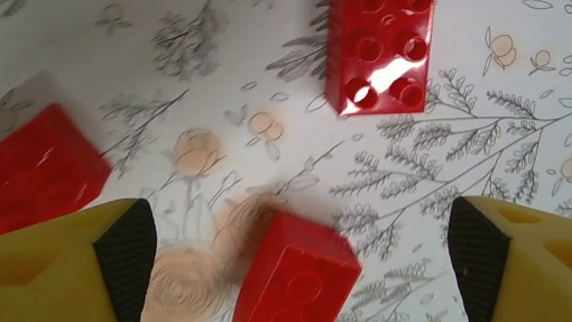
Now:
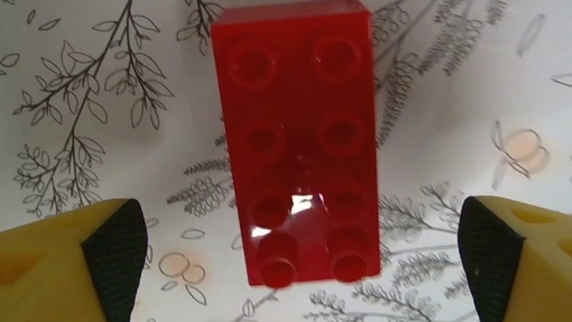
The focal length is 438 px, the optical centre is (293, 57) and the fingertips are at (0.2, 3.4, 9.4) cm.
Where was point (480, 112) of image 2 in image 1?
[479, 19]
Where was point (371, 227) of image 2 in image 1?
[425, 72]
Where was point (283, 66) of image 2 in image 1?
out of view
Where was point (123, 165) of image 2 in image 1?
[240, 35]
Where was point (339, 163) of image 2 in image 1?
[415, 22]
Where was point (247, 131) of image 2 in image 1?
out of view
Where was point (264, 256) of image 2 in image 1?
[360, 86]
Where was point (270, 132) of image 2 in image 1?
out of view
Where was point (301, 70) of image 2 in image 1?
out of view
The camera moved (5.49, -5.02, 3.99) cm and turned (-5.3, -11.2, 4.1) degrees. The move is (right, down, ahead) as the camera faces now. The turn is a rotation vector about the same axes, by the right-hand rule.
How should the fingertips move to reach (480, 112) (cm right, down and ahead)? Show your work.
Same point in image 1: (479, 19)
Lens distortion: small
With the camera's turn undone = (479, 19) rotated by (5.3, 11.2, -4.1) degrees = (589, -47)
Disparity in y = -47 - 112 = -159 px
Pixels from centre = -47 - 57 = -104 px
Depth = (focal length * move down - pixels from centre * move ahead) / disparity = (438 * (-5.02) - (-104) * 3.99) / (-159) = (-2198.76 - (-414.96)) / (-159) = -1783.8 / (-159) = 11.2 cm
Right of the camera = (x - centre x) * depth / focal length = (480 - 293) * 11.2 / 438 = 4.8 cm
Down from the camera = (y - centre y) * depth / focal length = (112 - 57) * 11.2 / 438 = 1.4 cm
Offset = (right, down, depth) - fingertips = (4.8, 1.4, 11.2) - (0.2, 3.4, 9.4) = (4.6, -2.0, 1.8) cm
Would closing now pinch that exact spot? no
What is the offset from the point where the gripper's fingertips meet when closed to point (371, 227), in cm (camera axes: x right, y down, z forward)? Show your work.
Same point in image 1: (425, 72)
Lens distortion: small
With the camera's turn undone = (425, 72) rotated by (5.3, 11.2, -4.1) degrees = (525, 17)
Disparity in y = 17 - 227 = -210 px
Pixels from centre = 17 - 57 = -40 px
Depth = (focal length * move down - pixels from centre * move ahead) / disparity = (438 * (-5.02) - (-40) * 3.99) / (-210) = (-2198.76 - (-159.6)) / (-210) = -2039.16 / (-210) = 9.7 cm
Right of the camera = (x - centre x) * depth / focal length = (371 - 293) * 9.7 / 438 = 1.7 cm
Down from the camera = (y - centre y) * depth / focal length = (227 - 57) * 9.7 / 438 = 3.8 cm
Offset = (right, down, depth) - fingertips = (1.7, 3.8, 9.7) - (0.2, 3.4, 9.4) = (1.5, 0.4, 0.3) cm
Would closing now pinch that exact spot? yes
